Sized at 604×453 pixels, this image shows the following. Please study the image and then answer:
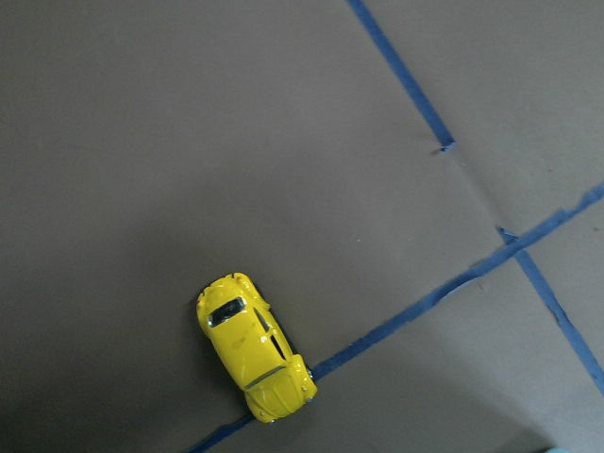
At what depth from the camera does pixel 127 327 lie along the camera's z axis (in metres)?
0.31

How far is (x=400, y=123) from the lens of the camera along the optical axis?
30.5 cm

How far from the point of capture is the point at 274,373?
28.5 centimetres

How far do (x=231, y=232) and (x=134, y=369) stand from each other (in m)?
0.12

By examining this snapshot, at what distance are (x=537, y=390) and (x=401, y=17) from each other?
27.9 centimetres

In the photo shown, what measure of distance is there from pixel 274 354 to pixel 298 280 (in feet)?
0.17

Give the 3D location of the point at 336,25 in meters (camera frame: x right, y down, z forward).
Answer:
(0.023, -0.138, 0.303)

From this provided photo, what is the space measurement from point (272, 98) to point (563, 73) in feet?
0.68

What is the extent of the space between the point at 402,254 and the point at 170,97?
195mm

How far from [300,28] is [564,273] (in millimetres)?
252

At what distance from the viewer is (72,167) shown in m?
0.30

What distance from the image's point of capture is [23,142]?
304 mm

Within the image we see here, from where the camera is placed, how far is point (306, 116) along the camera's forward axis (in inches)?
11.96

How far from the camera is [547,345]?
307mm

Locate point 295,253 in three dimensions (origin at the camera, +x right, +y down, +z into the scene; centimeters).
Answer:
(-0.5, 2.0, 30.5)

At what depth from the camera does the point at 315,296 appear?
30.6 cm

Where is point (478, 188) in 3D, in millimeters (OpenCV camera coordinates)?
(123, -26, 305)

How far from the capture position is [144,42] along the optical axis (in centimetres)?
30.3
